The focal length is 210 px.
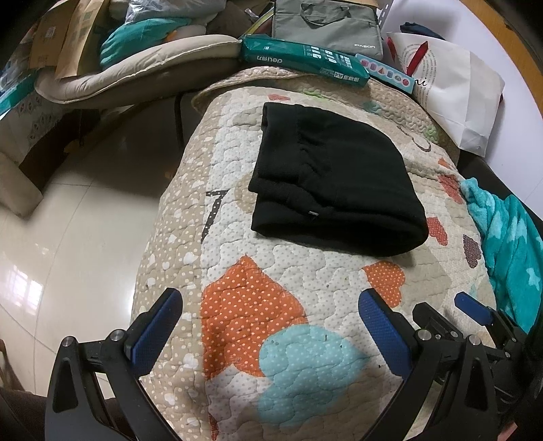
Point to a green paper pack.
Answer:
[305, 59]

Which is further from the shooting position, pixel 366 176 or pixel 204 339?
pixel 366 176

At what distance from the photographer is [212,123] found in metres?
0.295

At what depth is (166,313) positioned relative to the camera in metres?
0.085

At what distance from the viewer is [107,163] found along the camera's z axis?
2.020 feet

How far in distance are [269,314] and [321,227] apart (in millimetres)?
85

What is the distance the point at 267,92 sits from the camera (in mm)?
366

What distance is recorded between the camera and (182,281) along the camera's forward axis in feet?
0.548

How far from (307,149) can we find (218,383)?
20.9 cm

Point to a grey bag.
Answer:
(327, 25)

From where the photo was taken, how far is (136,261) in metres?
0.481

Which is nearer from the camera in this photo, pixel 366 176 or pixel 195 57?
pixel 366 176

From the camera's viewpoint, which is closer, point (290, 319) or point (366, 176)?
point (290, 319)

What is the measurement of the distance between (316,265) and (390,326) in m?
0.109

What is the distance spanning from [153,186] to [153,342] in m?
0.650

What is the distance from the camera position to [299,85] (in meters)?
0.419

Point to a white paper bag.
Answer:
[458, 88]

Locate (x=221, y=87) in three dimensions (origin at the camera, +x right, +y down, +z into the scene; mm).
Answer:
(-103, -295, 356)

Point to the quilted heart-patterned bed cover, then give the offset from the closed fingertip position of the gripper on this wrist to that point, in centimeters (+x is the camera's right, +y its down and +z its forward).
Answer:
(288,282), offset (1.5, 1.0, 3.9)

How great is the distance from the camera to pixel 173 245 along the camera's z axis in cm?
19.1

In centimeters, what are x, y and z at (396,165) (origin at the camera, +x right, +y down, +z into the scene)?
(14.3, -7.1, 19.9)
